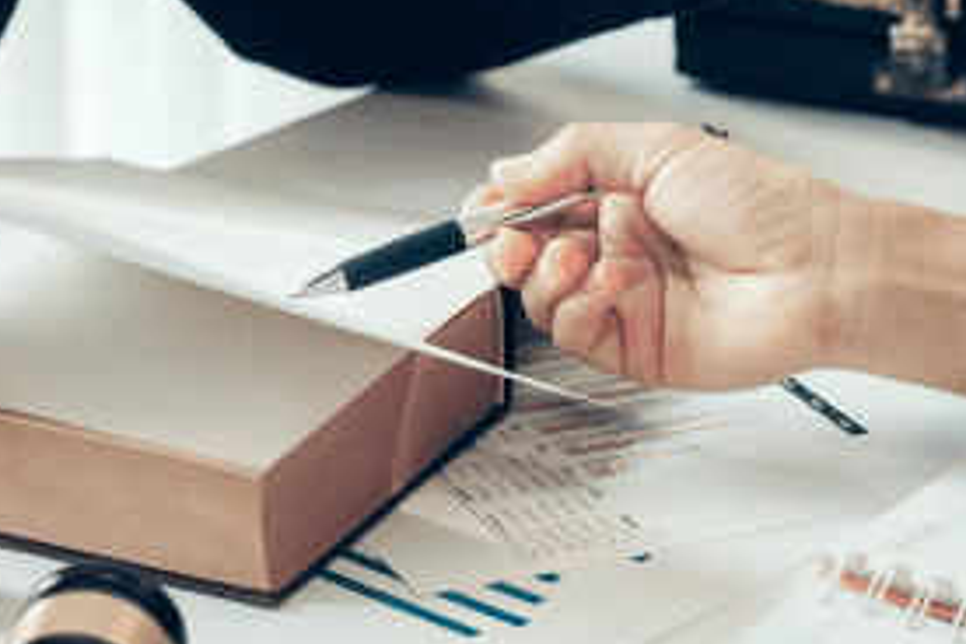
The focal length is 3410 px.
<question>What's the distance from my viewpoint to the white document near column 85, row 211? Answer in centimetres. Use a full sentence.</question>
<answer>Along the camera's viewing axis, the white document near column 85, row 211 is 80.6cm out.</answer>
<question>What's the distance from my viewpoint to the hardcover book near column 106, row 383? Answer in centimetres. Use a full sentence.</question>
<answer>Along the camera's viewing axis, the hardcover book near column 106, row 383 is 77.9cm out.</answer>
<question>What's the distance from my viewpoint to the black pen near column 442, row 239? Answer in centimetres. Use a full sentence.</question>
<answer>Along the camera's viewing axis, the black pen near column 442, row 239 is 81.7cm out.</answer>
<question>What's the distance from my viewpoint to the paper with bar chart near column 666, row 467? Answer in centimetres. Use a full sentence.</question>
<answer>Along the camera's viewing axis, the paper with bar chart near column 666, row 467 is 82.8cm out.</answer>
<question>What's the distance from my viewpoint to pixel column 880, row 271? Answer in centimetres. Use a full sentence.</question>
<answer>Along the camera's viewing axis, pixel column 880, row 271 is 83.5cm out.</answer>
